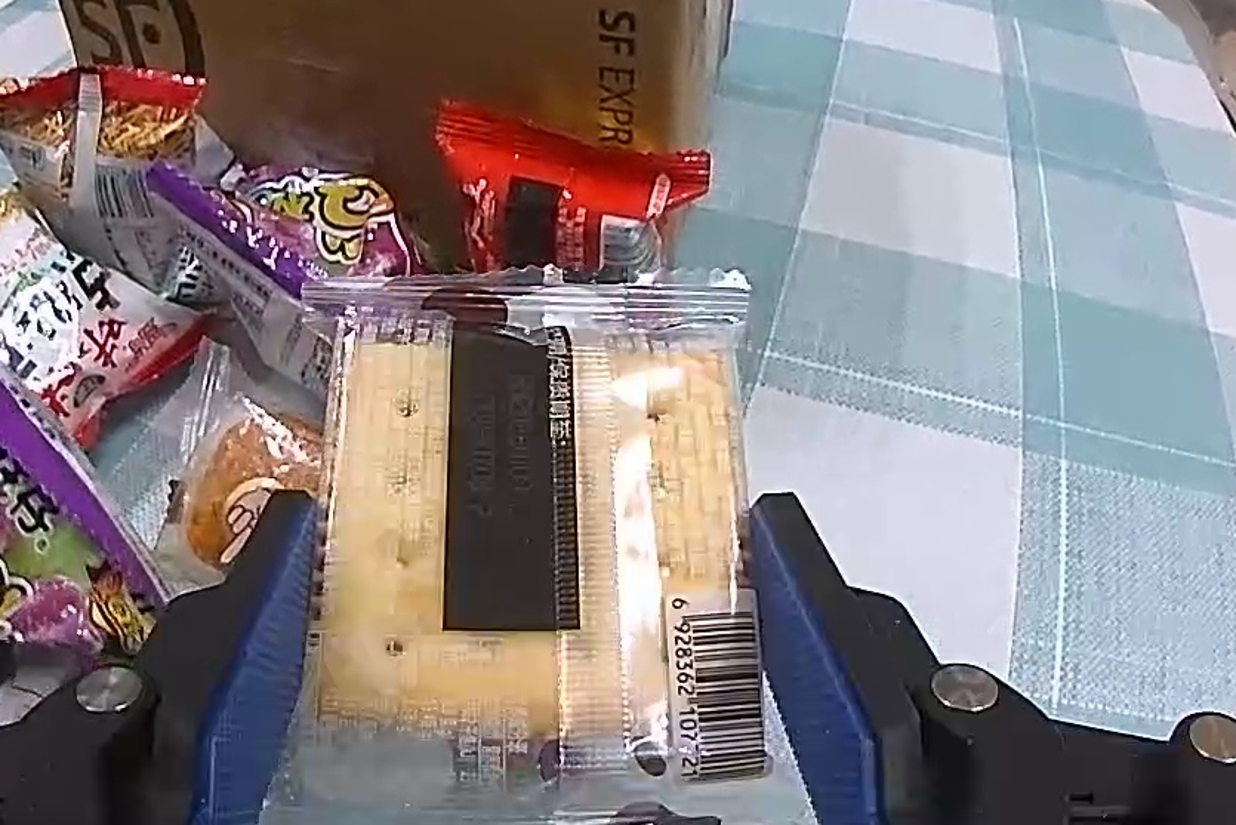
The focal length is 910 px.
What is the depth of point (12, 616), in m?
0.143
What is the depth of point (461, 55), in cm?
25.8
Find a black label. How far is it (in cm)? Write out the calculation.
Location: (527, 522)
Edge pixels: (446, 478), (575, 478)
Size in the image = 575 − 446 = 129 px
True size ≈ 1.7 cm
Depth = focal length × true size / size in the image = 910 × 1.7 / 129 = 12.0 cm
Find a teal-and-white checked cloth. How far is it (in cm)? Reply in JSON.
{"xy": [1008, 181], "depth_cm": 35.6}
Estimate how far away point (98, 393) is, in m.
0.249
